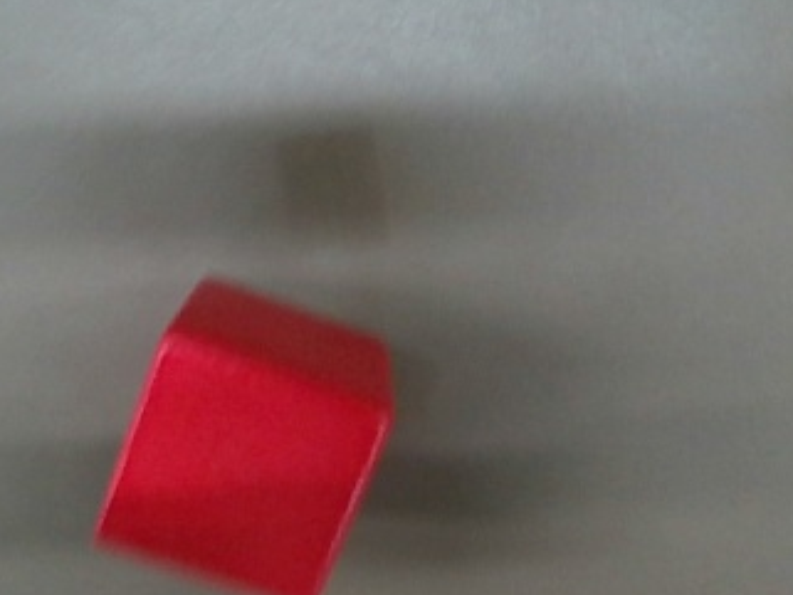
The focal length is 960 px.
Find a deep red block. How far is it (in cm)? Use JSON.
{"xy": [263, 418], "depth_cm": 19.8}
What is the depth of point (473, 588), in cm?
27.1
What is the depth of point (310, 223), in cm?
24.5
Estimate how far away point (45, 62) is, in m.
0.234
